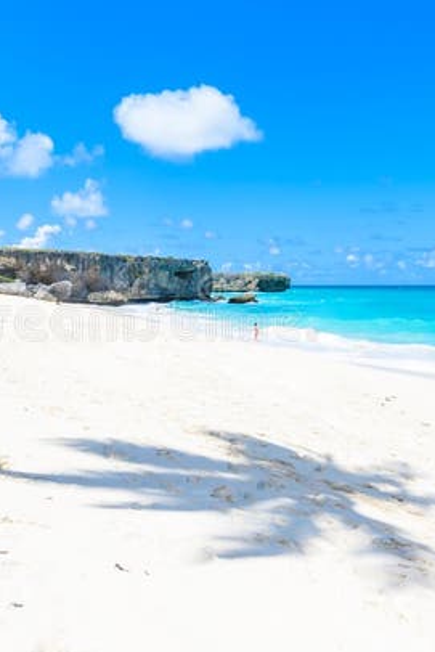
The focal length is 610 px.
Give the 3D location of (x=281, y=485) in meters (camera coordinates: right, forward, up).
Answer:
(0.58, 6.05, -1.54)

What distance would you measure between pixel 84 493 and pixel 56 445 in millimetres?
1363

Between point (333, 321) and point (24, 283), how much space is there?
3499cm

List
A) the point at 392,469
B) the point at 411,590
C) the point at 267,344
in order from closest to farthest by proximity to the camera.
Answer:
the point at 411,590 → the point at 392,469 → the point at 267,344

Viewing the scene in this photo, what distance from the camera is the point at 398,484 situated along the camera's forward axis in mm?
7108

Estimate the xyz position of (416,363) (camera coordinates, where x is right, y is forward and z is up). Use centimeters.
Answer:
(696, 2294, -134)

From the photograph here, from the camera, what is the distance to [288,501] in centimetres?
560

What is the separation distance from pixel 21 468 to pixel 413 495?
4.09m

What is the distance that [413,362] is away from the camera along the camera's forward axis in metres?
23.6

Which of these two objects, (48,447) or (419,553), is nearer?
(419,553)

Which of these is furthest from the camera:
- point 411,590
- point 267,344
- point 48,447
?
point 267,344

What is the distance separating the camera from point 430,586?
14.6 feet

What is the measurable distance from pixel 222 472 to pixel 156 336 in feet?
57.3

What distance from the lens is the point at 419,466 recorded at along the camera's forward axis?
8.06m

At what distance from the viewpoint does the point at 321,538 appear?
4896 millimetres

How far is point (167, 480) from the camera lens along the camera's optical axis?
562cm

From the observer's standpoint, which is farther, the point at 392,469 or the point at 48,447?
the point at 392,469

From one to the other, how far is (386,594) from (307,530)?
2.97 ft

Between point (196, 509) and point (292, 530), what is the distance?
766 mm

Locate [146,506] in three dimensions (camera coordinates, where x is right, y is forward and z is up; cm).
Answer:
(-59, 489, -145)

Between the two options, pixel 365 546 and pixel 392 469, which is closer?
pixel 365 546

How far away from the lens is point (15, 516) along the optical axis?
424 centimetres

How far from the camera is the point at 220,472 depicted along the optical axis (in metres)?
6.14
